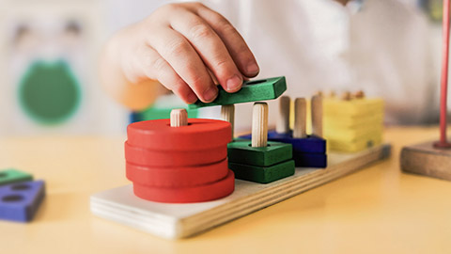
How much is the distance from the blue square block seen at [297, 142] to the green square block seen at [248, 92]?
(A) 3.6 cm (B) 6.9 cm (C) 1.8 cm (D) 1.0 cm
(B) 6.9 cm
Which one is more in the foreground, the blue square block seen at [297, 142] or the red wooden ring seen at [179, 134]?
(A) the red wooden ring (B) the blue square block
(A) the red wooden ring
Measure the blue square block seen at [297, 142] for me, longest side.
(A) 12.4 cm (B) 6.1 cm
(B) 6.1 cm
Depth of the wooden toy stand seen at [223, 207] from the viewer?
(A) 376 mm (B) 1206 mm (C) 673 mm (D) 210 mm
(A) 376 mm
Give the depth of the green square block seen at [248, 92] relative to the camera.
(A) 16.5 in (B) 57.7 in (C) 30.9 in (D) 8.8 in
(A) 16.5 in
